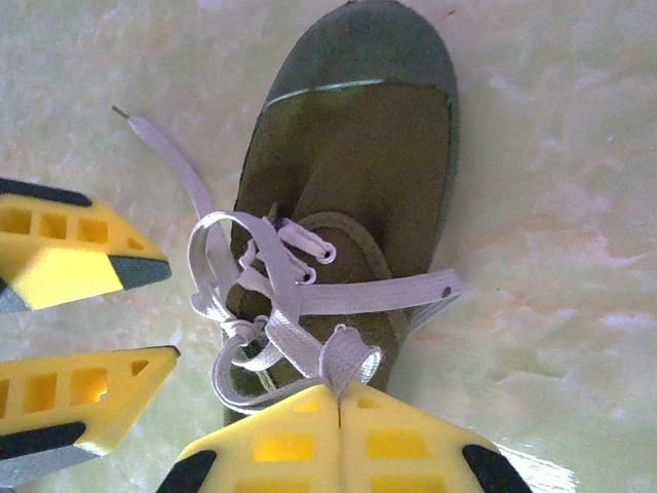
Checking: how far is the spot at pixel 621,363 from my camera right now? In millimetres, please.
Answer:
156
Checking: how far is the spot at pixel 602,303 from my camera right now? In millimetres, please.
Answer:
158
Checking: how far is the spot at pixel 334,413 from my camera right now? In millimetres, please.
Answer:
75
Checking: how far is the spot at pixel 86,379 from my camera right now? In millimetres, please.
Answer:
123
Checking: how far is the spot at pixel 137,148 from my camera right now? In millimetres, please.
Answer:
273
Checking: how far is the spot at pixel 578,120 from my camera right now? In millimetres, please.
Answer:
161
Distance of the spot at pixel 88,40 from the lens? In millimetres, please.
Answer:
294
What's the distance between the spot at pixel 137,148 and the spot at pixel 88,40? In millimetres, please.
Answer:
100
